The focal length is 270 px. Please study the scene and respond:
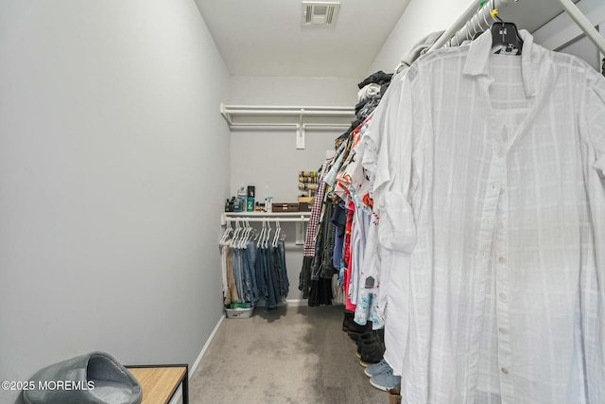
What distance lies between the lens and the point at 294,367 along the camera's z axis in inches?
75.9

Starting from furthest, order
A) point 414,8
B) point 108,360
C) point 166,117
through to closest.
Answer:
point 414,8, point 166,117, point 108,360

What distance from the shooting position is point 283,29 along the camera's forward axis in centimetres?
223

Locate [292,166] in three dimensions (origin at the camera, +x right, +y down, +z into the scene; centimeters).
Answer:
(-11, -41, 310)

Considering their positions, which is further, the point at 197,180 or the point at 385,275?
the point at 197,180

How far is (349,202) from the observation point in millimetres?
1309

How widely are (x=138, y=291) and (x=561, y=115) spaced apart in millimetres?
1680

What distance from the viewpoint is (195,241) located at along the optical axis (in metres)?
1.96

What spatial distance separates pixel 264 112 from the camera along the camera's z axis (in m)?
2.84

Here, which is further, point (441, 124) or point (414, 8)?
point (414, 8)

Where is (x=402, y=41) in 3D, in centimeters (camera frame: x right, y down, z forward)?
(77, -124, 207)

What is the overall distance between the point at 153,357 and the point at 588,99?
1.95m

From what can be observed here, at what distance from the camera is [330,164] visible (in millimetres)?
1985

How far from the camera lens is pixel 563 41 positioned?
0.89 metres

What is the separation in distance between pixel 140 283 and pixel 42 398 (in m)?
0.60

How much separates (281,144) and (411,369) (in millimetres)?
2645

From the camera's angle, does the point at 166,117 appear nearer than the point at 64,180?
No

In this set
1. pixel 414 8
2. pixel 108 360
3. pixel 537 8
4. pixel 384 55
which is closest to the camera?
pixel 108 360

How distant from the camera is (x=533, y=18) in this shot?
985 millimetres

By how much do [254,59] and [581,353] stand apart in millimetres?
2991

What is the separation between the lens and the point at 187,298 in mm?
1795

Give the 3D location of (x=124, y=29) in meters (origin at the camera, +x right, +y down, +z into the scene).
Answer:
(-0.74, -0.72, 1.12)

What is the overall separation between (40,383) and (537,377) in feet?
4.34
